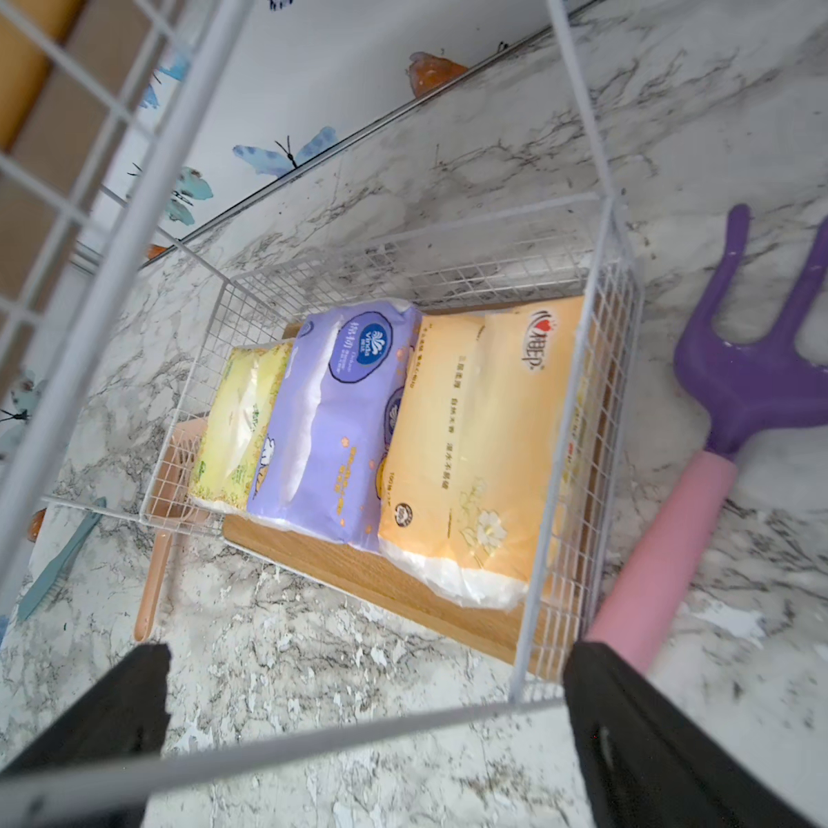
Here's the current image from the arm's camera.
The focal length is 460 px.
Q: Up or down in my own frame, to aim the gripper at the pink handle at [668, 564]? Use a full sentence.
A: To aim directly at the pink handle at [668, 564], the end effector must shift, in its own frame, down.
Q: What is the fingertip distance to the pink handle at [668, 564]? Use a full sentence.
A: Measured at the fingertips, my distance to the pink handle at [668, 564] is 16.6 cm.
